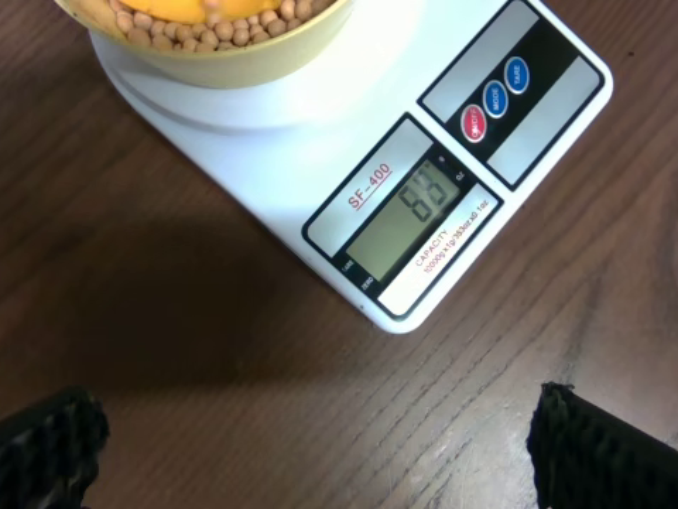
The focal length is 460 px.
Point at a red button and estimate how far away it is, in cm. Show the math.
Location: (473, 115)
Edge pixels: (474, 105), (474, 142)
Size in the image = 142 − 105 = 37 px
Real size ≈ 1.5 cm
Distance = focal length × real size ÷ size in the image = 460 × 1.5 ÷ 37 = 18.6 cm
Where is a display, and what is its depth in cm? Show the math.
Location: (407, 217)
Edge pixels: (363, 266), (444, 176)
Size in the image = √((444 − 363)² + (266 − 176)²) = 121 px
Real size ≈ 5.0 cm
Distance = focal length × real size ÷ size in the image = 460 × 5.0 ÷ 121 = 19.0 cm
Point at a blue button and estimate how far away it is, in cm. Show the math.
Location: (517, 72)
Edge pixels: (516, 57), (516, 94)
Size in the image = 94 − 57 = 37 px
Real size ≈ 1.6 cm
Distance = focal length × real size ÷ size in the image = 460 × 1.6 ÷ 37 = 19.9 cm
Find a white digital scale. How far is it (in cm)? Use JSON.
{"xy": [384, 153], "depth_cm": 18.3}
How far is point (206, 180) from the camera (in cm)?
19.4
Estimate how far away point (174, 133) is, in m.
0.186
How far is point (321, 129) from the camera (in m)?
0.182
